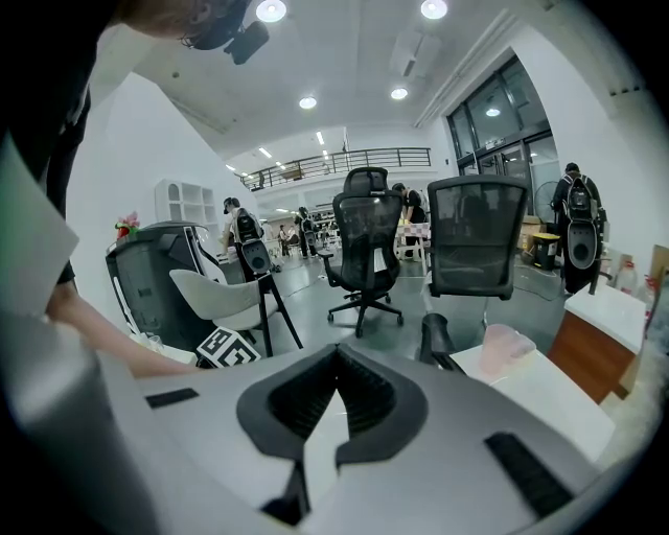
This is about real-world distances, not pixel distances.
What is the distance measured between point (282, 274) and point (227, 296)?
9.550 ft

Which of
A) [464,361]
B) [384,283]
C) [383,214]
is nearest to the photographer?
[464,361]

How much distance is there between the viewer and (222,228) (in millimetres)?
2460

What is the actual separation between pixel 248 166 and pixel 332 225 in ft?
14.167

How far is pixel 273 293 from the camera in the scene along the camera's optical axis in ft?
2.792

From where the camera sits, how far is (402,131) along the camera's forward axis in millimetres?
4635

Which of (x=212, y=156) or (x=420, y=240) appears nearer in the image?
(x=420, y=240)

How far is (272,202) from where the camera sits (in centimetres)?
570.5

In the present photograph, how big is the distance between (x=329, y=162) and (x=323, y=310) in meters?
5.940

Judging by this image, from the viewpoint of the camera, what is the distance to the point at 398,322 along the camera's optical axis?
1225mm

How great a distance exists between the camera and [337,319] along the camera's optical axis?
145.2 cm

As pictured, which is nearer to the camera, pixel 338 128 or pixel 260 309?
pixel 260 309

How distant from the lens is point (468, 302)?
1.264 metres

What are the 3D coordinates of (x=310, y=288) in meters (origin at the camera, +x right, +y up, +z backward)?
(-0.393, -0.283, -2.292)

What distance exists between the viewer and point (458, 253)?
0.706 m

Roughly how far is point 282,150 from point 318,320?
6.594 meters

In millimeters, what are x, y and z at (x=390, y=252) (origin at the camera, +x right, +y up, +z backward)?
(391, 130, -1128)

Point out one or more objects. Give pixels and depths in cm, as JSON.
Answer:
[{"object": "black faucet", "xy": [439, 339], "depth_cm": 19.6}]
